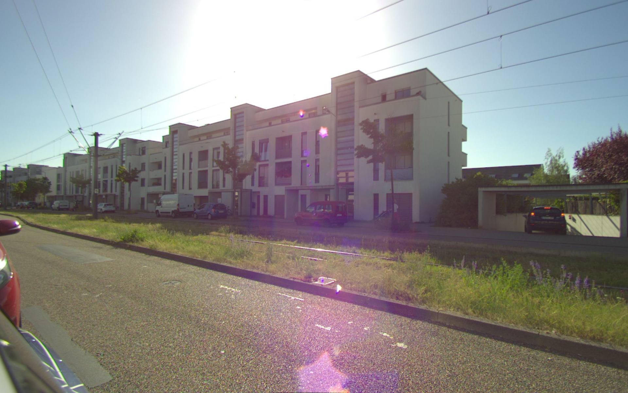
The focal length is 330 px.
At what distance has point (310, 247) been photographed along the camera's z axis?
36.9 feet

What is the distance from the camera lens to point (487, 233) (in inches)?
697

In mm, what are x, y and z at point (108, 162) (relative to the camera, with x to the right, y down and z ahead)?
(-40089, -6279, 65273)

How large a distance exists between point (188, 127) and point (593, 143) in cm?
4837

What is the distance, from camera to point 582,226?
24.6 metres

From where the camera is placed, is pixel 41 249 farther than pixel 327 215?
No

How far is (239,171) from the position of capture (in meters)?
28.1

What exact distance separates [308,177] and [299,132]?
470cm

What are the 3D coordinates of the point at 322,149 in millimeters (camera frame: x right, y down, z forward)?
(1267, -4331, 31684)

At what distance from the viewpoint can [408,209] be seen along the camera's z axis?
26.1m

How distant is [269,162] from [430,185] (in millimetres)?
17387

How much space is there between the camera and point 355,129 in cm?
2915

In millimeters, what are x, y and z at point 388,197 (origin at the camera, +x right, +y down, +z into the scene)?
(6606, 188, 27153)

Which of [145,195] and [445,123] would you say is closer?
[445,123]

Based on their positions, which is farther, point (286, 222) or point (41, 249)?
point (286, 222)

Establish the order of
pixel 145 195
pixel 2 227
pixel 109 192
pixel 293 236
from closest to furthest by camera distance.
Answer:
pixel 2 227 < pixel 293 236 < pixel 145 195 < pixel 109 192

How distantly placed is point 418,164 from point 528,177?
35.8 meters

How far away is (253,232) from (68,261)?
30.0ft

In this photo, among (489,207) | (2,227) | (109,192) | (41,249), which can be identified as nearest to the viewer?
(2,227)

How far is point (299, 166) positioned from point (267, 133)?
246 inches

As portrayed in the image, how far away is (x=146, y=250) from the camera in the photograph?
920cm

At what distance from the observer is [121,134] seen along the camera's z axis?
28.3 meters

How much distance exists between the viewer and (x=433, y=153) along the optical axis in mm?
27892
